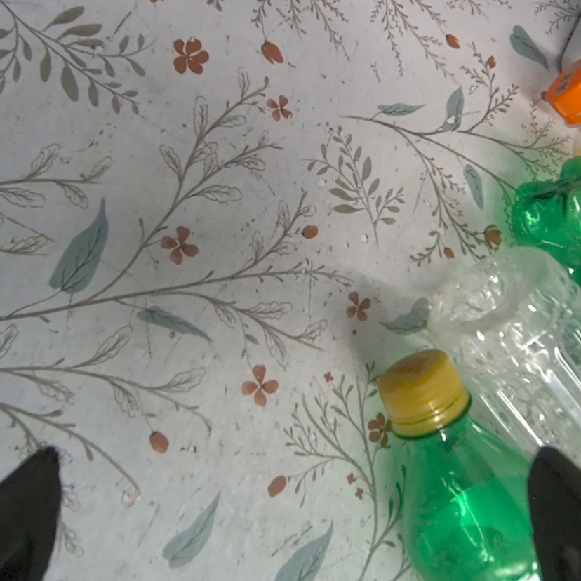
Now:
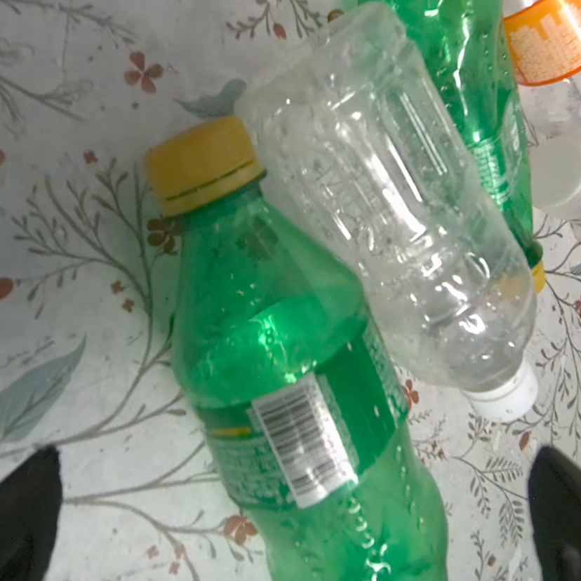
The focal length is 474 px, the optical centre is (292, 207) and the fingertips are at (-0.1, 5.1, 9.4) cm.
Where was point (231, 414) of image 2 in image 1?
out of view
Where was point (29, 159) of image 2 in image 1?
[292, 384]
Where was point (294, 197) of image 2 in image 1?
[490, 410]
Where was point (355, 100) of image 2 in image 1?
[538, 342]
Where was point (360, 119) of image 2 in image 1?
[542, 354]
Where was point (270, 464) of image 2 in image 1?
out of view
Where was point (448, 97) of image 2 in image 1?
out of view
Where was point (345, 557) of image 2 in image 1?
out of view
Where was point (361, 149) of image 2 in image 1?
[545, 376]
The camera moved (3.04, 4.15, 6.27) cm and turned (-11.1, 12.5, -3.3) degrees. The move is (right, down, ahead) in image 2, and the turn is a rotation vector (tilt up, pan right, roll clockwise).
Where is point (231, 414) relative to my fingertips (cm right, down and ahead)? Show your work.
In image 1: out of view, so can't triangulate
Depth ≈ 11.9 cm
Right of the camera ≈ -1.5 cm
Down from the camera ≈ 4.9 cm
From the fingertips = (right, down, depth) − fingertips = (-1.5, 4.9, 11.9) − (-0.1, 5.1, 9.4) = (-1.4, -0.2, 2.5) cm
Would the fingertips close on that exact spot? no
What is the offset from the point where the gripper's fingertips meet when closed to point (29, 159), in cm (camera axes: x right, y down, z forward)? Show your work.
In image 1: (292, 384)
Lens distortion: small
Without the rotation = (292, 384) rotated by (11.1, -12.5, 3.3) degrees = (182, 285)
Parallax in x = 182 − 29 = 153 px
Pixels from centre = 182 − 292 = -110 px
Depth = (focal length × move right − pixels from centre × move ahead) / parallax = (474 × 3.04 − (-110) × 6.27) / 153 = (1440.96 − (-689.7)) / 153 = 2130.66 / 153 = 13.9 cm
Right of the camera = (x − centre x) × depth / focal length = (29 − 292) × 13.9 / 474 = -7.7 cm
Down from the camera = (y − centre y) × depth / focal length = (159 − 207) × 13.9 / 474 = -1.4 cm
From the fingertips = (right, down, depth) − fingertips = (-7.7, -1.4, 13.9) − (-0.1, 5.1, 9.4) = (-7.6, -6.5, 4.5) cm
Would the fingertips close on that exact spot? no
